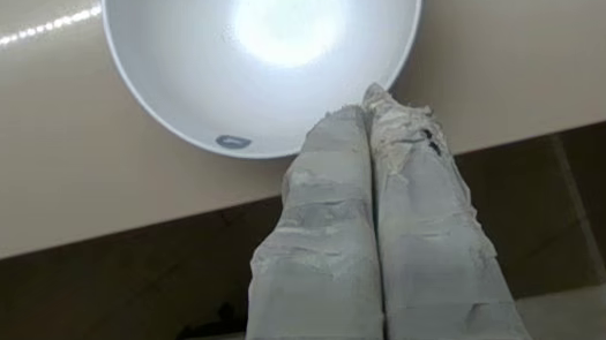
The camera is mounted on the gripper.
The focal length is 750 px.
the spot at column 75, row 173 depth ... 341 millimetres
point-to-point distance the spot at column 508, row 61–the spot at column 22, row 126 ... 217 millimetres
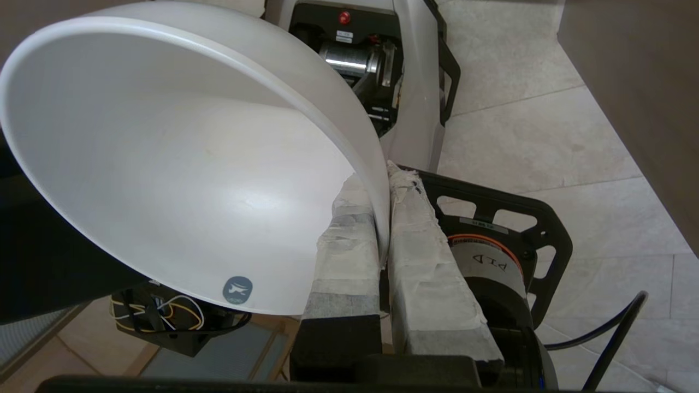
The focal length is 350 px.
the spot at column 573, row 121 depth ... 1089 millimetres
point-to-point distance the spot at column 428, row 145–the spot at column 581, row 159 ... 548 millimetres
